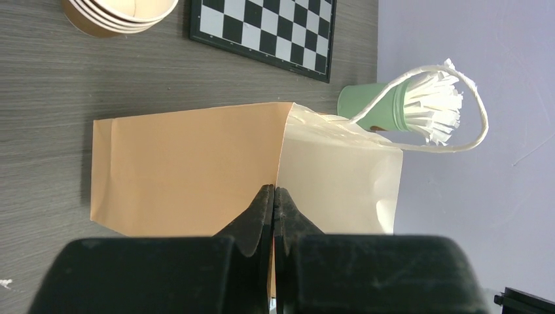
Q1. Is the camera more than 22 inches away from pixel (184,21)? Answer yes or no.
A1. No.

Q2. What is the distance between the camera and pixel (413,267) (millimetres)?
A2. Roughly 32 millimetres from the viewpoint.

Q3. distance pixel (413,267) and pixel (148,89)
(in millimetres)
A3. Somewhere around 403 millimetres.

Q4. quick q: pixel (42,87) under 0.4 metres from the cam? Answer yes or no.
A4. Yes.

